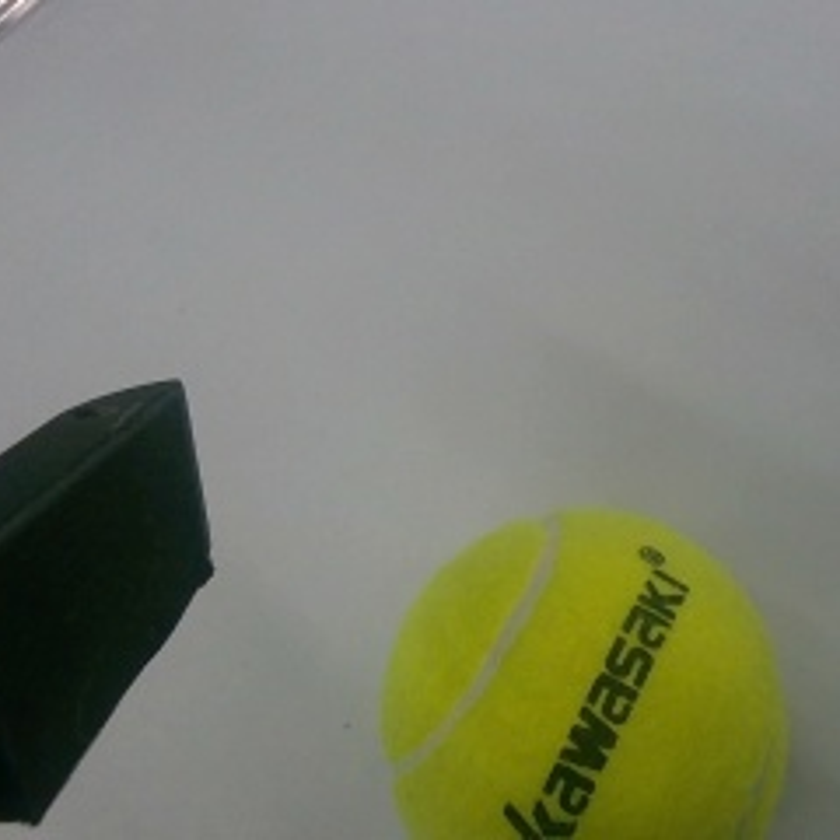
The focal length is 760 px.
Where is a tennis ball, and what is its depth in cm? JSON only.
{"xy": [582, 722], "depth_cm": 9.9}
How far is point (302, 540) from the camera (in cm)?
19.0
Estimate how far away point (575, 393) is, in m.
0.190
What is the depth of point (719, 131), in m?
0.215
